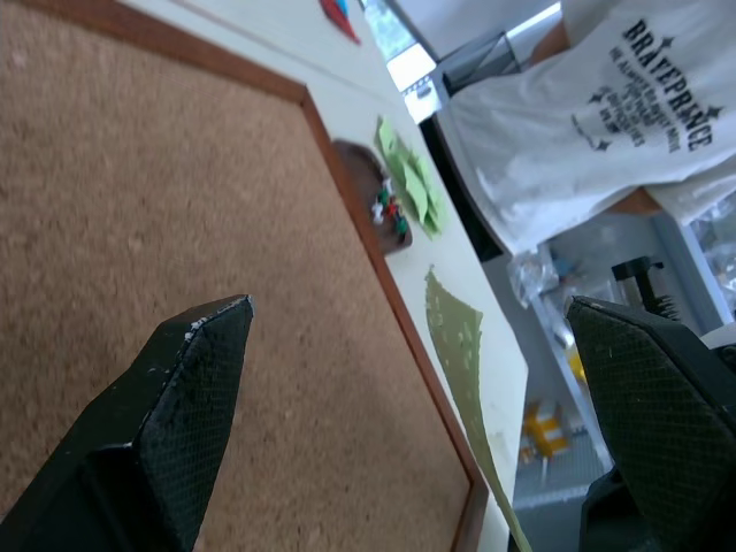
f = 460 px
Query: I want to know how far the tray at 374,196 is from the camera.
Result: about 34.1 cm
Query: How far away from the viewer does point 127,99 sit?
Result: about 15.6 cm
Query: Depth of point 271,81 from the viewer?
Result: about 25.5 cm
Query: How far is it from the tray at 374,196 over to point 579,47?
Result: about 80.0 cm
